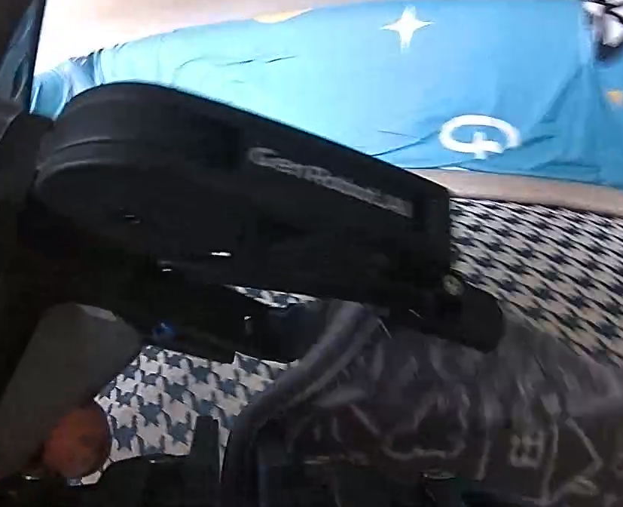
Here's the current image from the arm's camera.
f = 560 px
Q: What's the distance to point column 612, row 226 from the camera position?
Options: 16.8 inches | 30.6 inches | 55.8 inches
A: 16.8 inches
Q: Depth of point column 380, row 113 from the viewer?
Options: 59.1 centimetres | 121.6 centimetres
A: 59.1 centimetres
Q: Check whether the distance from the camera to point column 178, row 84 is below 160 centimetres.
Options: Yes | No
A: Yes
